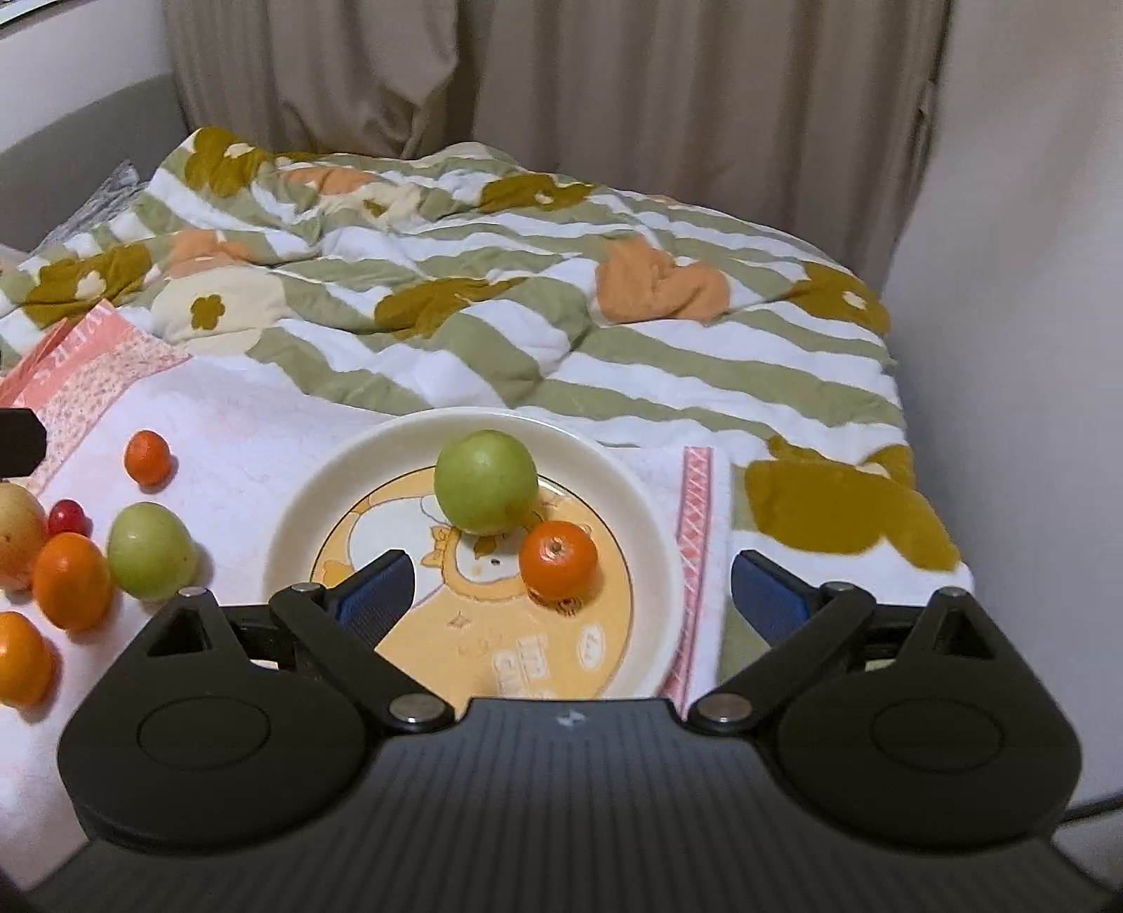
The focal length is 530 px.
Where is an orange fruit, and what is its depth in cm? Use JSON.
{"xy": [559, 553], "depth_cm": 23.6}
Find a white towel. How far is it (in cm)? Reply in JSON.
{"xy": [247, 439], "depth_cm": 30.8}
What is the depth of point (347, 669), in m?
0.06
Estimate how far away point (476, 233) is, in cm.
88.2
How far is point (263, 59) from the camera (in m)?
1.02
